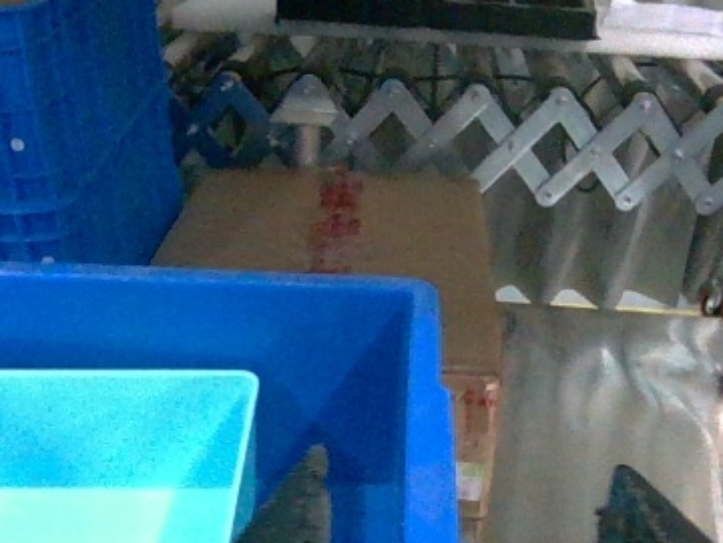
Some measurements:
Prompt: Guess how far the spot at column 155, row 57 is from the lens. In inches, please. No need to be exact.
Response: The spot at column 155, row 57 sits about 38 inches away.

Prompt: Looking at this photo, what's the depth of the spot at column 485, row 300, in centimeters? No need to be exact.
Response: The spot at column 485, row 300 sits about 84 centimeters away.

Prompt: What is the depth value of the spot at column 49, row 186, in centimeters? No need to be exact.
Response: The camera is 67 centimeters from the spot at column 49, row 186.

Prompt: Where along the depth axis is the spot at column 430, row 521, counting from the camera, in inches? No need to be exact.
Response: About 14 inches from the camera.

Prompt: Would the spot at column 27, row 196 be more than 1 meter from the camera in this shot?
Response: No

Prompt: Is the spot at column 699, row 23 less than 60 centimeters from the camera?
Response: No

